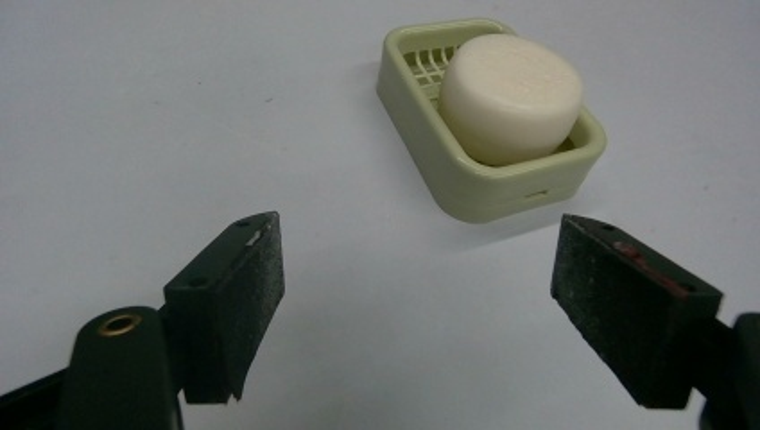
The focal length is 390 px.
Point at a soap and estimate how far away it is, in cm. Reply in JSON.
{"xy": [509, 99], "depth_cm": 17.0}
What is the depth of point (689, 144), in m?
0.242
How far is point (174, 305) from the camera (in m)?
0.065
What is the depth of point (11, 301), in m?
0.153
